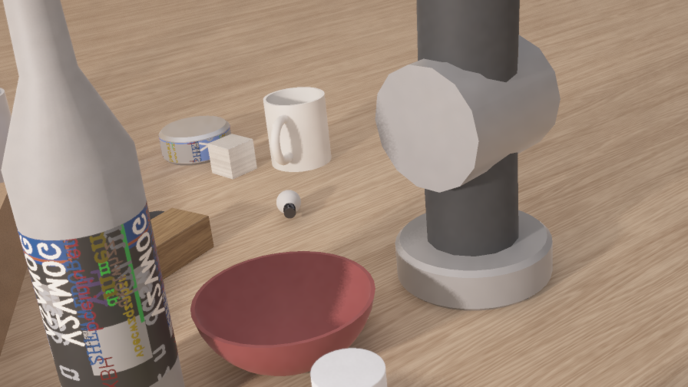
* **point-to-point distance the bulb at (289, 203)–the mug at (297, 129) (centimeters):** 12.8
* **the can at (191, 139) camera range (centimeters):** 97.0
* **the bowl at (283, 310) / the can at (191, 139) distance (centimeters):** 37.9
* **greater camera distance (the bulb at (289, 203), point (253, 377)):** bulb at (289, 203)
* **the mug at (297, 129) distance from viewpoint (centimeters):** 91.5
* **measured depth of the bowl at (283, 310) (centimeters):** 64.9
